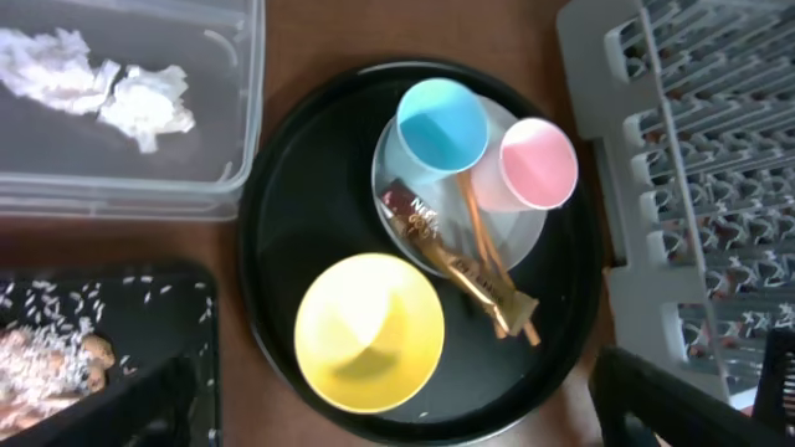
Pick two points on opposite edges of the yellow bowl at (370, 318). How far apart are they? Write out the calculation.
Actual span ≈ 12.2 cm
Opposite edges: (369, 253), (369, 412)
Span in the image = 412 - 253 = 159 px
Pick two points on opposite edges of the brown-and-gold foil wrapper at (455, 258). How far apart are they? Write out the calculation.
Actual span ≈ 16.5 cm
Opposite edges: (382, 193), (526, 321)
Span in the image = √((526 - 382)² + (321 - 193)²) = 193 px
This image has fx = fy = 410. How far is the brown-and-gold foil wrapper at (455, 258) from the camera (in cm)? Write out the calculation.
Distance from the camera = focal length × actual span / span in the image = 410 × 16.5 / 193 = 35.1 cm
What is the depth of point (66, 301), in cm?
29.5
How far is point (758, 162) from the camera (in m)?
0.45
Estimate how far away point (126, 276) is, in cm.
30.9
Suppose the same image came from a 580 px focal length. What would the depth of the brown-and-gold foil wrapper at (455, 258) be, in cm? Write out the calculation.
Distance from the camera = focal length × actual span / span in the image = 580 × 16.5 / 193 = 49.6 cm
